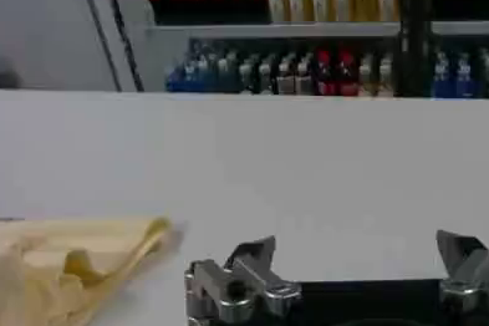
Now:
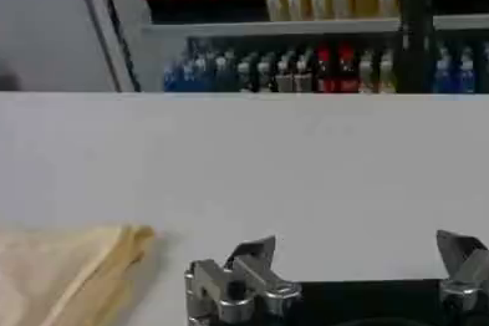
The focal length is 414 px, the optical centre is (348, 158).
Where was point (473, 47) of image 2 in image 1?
[470, 53]
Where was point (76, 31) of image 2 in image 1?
[78, 30]
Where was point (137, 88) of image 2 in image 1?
[139, 88]
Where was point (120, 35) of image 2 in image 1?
[123, 35]
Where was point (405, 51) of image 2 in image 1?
[404, 55]
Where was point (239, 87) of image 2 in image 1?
[241, 88]
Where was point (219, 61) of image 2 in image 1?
[221, 62]
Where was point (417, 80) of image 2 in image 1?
[416, 84]
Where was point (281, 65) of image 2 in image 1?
[282, 67]
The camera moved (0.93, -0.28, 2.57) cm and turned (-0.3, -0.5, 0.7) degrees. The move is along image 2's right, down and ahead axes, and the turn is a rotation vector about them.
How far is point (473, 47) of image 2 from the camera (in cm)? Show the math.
Match in image 1: (470, 53)
Lens distortion: small
Without the rotation = (470, 53) rotated by (0.3, 0.5, -0.7) degrees = (473, 49)
Parallax in y = 49 - 47 = 2 px, too small to triangulate
Depth by eye: about 142.8 cm
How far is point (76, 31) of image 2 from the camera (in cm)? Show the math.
Match in image 1: (78, 30)
Lens distortion: small
Without the rotation = (78, 30) rotated by (0.3, 0.5, -0.7) degrees = (81, 32)
Parallax in x = 81 - 76 = 5 px, too small to triangulate
Depth by eye: about 214.1 cm
